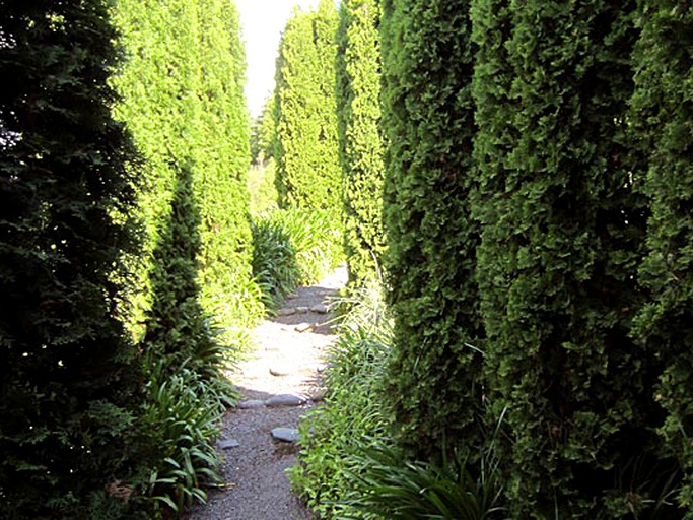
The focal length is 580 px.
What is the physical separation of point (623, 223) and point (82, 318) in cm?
215

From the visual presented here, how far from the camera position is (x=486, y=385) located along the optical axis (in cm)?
293

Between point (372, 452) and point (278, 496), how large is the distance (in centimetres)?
94

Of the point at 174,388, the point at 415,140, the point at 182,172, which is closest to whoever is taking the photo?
the point at 415,140

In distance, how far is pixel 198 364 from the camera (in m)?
5.12

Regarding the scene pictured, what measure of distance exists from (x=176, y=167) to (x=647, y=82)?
4127 millimetres

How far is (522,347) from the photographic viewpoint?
233 cm

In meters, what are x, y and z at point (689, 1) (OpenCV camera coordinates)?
(0.94, -0.71, 1.58)

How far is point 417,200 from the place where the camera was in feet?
9.95

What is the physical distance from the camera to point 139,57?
4.84 m

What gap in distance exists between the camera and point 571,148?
6.97ft

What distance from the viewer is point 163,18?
5.15 metres

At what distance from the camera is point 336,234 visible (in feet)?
38.6

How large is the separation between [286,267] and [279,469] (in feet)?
18.4

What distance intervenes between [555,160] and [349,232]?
5134 millimetres

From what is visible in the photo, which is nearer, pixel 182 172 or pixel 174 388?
pixel 174 388

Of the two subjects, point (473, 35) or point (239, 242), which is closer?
point (473, 35)

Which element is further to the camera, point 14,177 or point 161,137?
point 161,137

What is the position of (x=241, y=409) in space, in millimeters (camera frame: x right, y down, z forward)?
(-940, 1346, 5202)

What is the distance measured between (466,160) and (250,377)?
392 cm

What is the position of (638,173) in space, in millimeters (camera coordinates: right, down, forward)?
(1007, -299, 1995)

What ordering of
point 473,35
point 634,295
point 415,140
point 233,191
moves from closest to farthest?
point 634,295
point 473,35
point 415,140
point 233,191

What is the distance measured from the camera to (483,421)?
2.93 m
